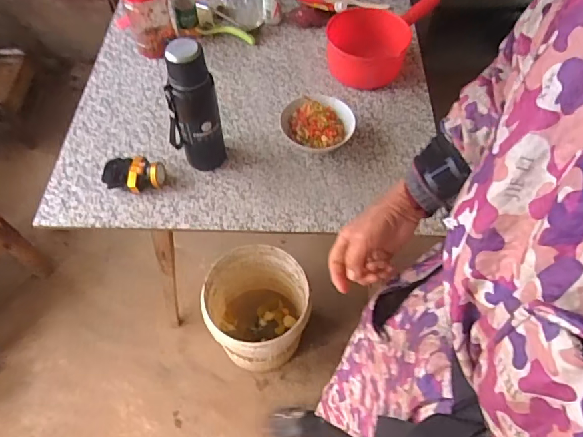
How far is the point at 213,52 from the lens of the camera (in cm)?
112.6

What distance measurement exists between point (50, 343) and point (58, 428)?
0.249 meters

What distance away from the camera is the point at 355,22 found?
102.7 centimetres

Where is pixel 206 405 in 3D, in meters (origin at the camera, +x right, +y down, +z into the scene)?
(-0.241, 0.527, 1.283)

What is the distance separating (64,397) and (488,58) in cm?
221.4

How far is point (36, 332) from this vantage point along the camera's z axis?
1.382 metres

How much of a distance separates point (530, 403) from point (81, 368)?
136.3 cm

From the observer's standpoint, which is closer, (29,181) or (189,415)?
(189,415)

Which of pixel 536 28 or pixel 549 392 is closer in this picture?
pixel 549 392

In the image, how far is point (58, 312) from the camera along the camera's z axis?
141.4 centimetres

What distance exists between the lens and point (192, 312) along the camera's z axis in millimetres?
1413

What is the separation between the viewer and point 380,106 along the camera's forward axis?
1.023m

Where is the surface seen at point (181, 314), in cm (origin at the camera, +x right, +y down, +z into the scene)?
(-34.2, 29.7, 141.1)

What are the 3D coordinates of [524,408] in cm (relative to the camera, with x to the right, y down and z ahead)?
(12.4, 10.1, 24.5)

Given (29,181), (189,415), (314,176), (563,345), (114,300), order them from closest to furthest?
1. (563,345)
2. (314,176)
3. (189,415)
4. (114,300)
5. (29,181)

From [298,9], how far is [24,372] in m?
1.266

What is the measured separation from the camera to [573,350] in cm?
20.9

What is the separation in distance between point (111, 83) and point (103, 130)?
15.3 centimetres

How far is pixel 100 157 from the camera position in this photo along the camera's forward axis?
3.054 ft

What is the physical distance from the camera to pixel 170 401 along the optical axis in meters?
1.288

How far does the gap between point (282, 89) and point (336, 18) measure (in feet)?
0.645

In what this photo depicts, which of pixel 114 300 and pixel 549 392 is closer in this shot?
pixel 549 392

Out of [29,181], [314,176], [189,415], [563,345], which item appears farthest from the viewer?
[29,181]
